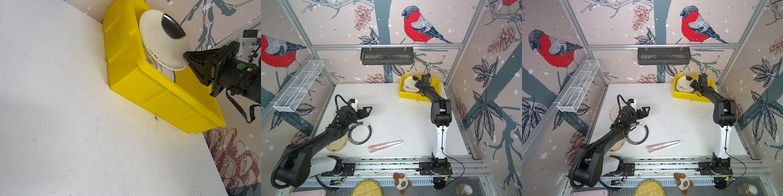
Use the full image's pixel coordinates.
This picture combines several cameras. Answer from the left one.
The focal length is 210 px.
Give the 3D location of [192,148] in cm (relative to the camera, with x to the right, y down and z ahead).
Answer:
(17.0, 13.8, 64.4)

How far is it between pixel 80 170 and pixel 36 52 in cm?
18.8

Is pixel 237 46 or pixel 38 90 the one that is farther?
pixel 237 46

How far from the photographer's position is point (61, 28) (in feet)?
1.33

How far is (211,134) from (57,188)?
0.69 metres

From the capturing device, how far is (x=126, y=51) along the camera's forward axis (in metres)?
0.43

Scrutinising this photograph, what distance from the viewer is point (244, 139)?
0.76 meters

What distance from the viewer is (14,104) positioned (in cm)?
24.7

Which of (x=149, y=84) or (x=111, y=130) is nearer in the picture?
(x=111, y=130)

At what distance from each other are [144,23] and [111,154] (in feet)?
0.95

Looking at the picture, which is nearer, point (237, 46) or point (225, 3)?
point (237, 46)

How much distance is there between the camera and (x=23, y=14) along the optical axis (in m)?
0.34

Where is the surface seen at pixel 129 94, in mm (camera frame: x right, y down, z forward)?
(-8, -6, 464)

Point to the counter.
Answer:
[16,125]

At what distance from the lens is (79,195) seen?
0.26 meters

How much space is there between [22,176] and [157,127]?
14.58 inches

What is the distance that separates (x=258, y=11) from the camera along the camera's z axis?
76.7 centimetres

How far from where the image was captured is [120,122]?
0.42 metres
